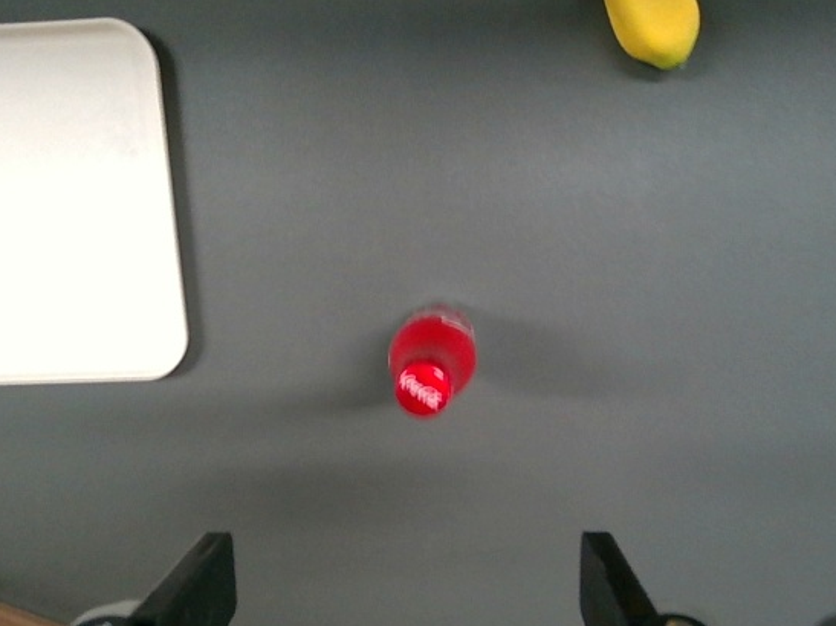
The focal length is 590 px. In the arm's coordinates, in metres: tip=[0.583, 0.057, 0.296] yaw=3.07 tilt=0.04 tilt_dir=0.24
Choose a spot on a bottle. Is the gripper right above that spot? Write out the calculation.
Bottle: pixel (433, 348)
Spot straight below the gripper: (428, 412)
Offset right in the image ≈ 0.002 m
Offset up in the image ≈ 0.027 m
Image right, in the arm's axes = (cos(yaw), sin(yaw)) = (cos(3.07), sin(3.07)) = (-0.997, 0.072)
Image up, in the arm's axes = (-sin(yaw), cos(yaw)) = (-0.072, -0.997)
Move = offset right × image right + offset up × image up = 0.002 × (-0.997, 0.072) + 0.027 × (-0.072, -0.997) = (-0.004, -0.027) m
Target = tip + move = (0.583, 0.057) + (-0.004, -0.027) = (0.579, 0.030) m
Length of the move = √((-0.004)² + (-0.027)²) = 0.027 m
Lined up (within 0.02 m)? 0.027 ≥ 0.02, so no
